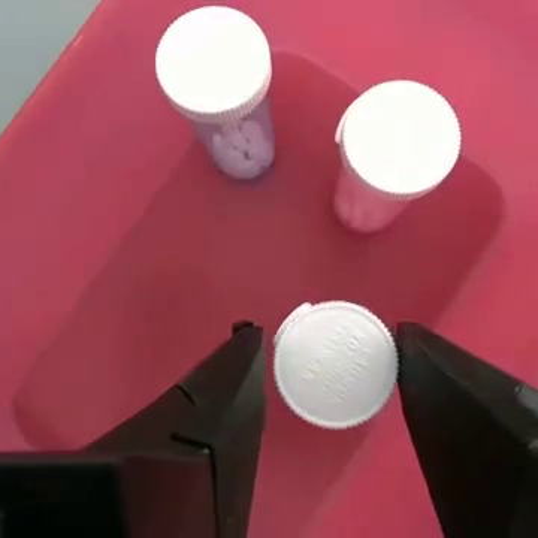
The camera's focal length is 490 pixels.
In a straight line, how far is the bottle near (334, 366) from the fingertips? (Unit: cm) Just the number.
0.4
